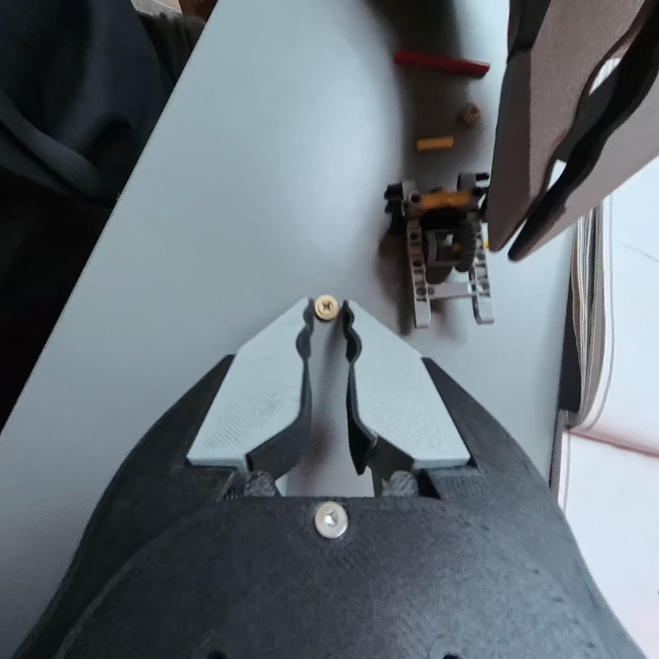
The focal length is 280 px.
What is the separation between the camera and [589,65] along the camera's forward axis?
84 millimetres

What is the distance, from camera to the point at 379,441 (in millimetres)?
68

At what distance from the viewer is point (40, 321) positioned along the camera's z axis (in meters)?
0.16

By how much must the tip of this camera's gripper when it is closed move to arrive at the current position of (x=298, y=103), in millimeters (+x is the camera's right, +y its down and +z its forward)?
(-18, -121, 12)

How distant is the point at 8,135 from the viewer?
109 millimetres

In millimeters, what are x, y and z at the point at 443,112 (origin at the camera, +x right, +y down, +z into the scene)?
(73, -139, 177)

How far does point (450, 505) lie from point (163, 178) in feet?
0.62

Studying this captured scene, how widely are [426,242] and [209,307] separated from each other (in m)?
0.12

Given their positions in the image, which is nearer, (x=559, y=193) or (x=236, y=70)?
(x=559, y=193)

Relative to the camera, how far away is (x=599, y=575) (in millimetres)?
154

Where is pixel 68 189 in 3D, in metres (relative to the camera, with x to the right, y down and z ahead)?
(-0.122, -0.066, 0.129)

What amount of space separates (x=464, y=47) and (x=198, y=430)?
27.1 centimetres

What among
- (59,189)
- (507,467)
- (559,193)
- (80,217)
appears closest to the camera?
(507,467)

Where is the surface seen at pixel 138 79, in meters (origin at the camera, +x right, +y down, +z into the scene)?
(-0.118, -0.154, 0.171)

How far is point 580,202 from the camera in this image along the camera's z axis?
10.0cm

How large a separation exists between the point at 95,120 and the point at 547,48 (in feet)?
0.65

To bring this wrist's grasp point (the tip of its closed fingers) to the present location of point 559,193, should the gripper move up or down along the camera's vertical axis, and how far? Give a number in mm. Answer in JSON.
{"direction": "up", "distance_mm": 36}

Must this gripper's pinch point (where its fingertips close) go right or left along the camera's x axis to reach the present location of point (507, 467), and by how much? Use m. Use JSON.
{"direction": "right", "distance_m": 0.041}

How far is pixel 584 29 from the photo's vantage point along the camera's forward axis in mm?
82

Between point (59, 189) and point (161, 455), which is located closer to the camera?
point (161, 455)

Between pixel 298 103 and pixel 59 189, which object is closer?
pixel 59 189

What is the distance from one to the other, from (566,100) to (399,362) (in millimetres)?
100

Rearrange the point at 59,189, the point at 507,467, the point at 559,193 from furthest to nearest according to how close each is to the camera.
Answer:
the point at 59,189
the point at 559,193
the point at 507,467

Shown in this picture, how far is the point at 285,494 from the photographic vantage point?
0.462ft

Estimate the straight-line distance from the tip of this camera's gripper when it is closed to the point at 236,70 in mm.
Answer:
148

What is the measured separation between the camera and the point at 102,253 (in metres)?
0.14
